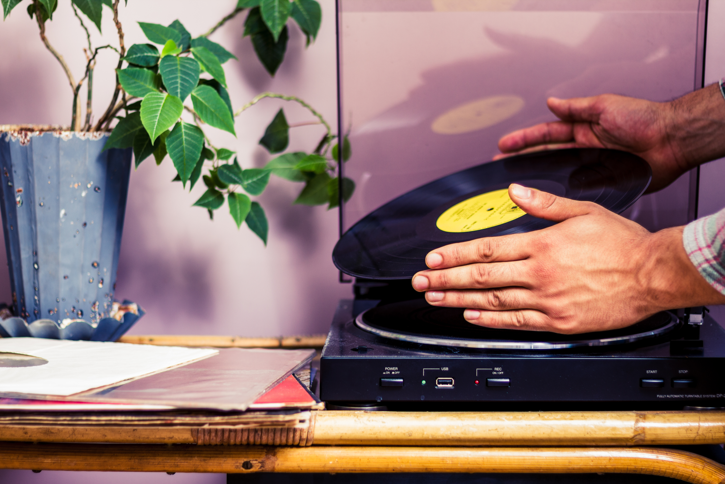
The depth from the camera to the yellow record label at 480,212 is 22.0 in.
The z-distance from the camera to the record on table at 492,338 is 18.3 in.
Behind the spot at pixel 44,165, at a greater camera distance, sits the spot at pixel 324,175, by 7.0 in.
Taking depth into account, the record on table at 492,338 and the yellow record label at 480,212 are 5.6 in apart.
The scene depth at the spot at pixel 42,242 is 22.5 in.
